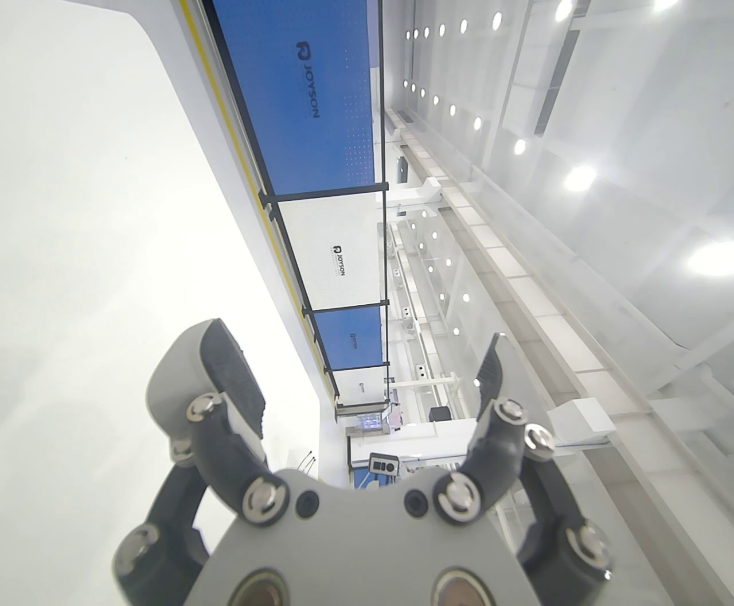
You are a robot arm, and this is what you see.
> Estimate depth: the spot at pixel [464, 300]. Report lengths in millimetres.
about 4720mm
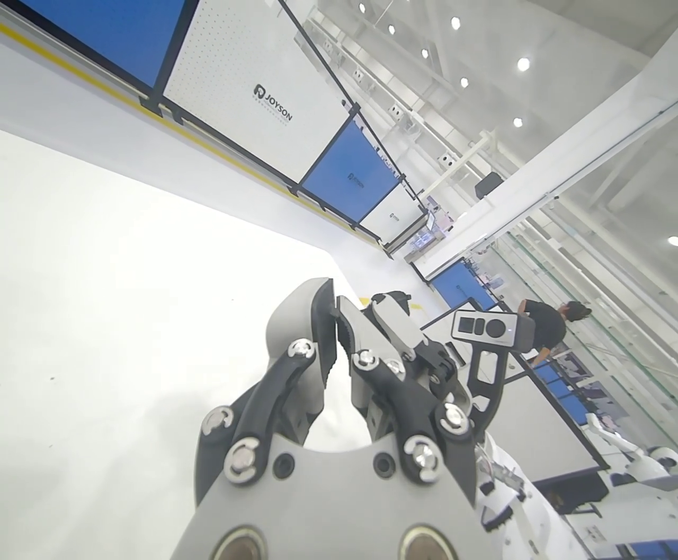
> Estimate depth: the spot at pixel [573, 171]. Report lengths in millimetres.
about 2116mm
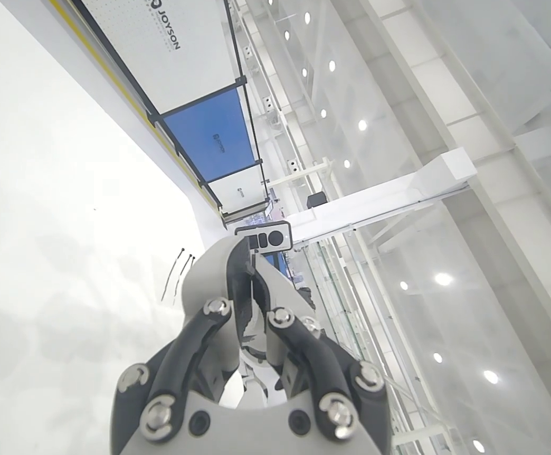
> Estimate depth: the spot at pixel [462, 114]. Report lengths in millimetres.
about 3108mm
